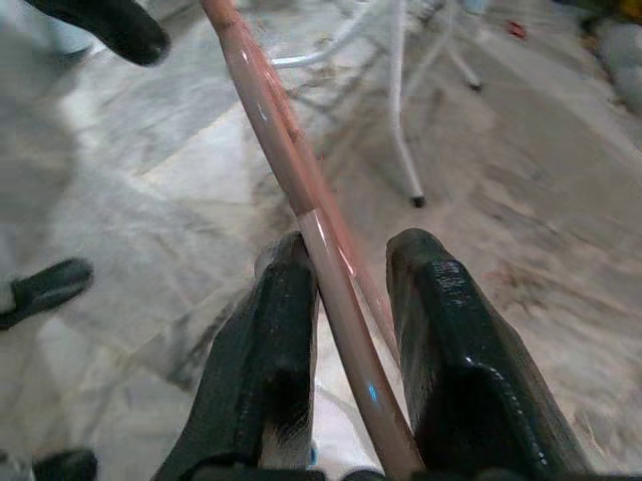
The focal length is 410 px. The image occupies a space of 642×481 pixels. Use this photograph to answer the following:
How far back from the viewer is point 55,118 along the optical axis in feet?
2.922

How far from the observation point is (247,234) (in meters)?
0.905

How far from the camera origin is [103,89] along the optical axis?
3.098 ft

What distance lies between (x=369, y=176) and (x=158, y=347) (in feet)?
2.091

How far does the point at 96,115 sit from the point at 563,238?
1281 millimetres

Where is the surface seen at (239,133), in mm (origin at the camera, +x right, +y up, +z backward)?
(-197, 249, -1002)

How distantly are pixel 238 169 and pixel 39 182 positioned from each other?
0.406 metres

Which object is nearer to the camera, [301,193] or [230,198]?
[301,193]

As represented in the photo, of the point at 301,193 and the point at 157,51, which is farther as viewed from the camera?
the point at 157,51

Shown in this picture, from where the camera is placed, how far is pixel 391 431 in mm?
68

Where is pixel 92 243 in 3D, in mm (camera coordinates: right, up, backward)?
(-454, -15, -816)

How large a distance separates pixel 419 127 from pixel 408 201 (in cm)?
26.7

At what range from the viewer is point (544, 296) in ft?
3.563

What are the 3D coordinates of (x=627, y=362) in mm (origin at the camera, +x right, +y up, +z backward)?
(826, -341, -1090)

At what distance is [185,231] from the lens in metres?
0.869

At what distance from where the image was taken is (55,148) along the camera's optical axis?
869 millimetres

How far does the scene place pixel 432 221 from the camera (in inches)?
42.00

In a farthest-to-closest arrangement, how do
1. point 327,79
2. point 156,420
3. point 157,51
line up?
point 327,79
point 156,420
point 157,51

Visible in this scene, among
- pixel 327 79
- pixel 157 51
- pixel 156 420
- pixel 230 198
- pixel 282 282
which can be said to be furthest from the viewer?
pixel 327 79

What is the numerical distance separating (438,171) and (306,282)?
1141 millimetres

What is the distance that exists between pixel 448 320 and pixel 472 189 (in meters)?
1.184

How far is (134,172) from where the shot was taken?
2.918 feet

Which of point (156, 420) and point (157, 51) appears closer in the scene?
point (157, 51)
